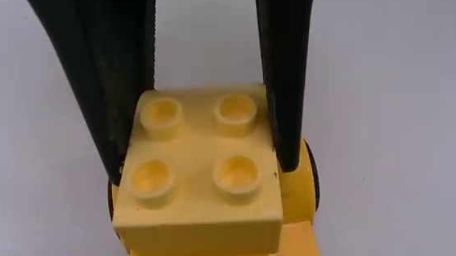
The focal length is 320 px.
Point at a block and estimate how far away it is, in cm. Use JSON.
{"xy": [200, 195], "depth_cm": 6.2}
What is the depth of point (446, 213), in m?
0.114
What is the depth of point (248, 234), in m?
0.064
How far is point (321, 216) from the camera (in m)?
0.114
